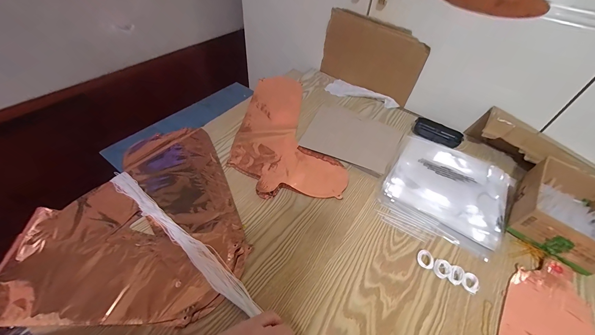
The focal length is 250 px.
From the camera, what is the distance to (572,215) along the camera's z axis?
0.465 metres

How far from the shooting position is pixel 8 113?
0.609 metres

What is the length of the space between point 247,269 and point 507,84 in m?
0.726

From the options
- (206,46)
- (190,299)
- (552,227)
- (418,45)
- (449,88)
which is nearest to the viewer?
(190,299)

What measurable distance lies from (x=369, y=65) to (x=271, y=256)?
0.570 m

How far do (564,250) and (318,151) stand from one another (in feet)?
1.485

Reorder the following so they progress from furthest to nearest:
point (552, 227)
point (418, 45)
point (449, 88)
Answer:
point (449, 88) → point (418, 45) → point (552, 227)

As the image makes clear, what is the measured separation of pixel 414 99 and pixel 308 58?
78.7cm

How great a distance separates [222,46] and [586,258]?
113.5 cm

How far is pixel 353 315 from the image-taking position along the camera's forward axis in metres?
0.347

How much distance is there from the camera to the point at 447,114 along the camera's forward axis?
2.312 feet

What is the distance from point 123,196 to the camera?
0.433m

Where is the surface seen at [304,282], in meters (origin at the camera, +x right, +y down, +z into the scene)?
(0.011, 0.171, 0.373)

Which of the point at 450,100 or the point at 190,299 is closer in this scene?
the point at 190,299

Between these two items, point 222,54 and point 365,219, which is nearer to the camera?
point 365,219

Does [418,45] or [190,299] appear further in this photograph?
[418,45]

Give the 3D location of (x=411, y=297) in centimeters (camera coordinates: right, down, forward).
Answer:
(16.8, 19.2, 37.0)

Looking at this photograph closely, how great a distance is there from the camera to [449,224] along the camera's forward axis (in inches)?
17.87

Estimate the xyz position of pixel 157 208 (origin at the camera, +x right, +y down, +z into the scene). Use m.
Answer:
(-0.239, 0.070, 0.427)

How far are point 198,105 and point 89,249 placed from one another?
0.410 metres

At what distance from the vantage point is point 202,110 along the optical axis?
2.219ft

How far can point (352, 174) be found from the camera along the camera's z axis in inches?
20.55

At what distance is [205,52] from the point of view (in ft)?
3.126
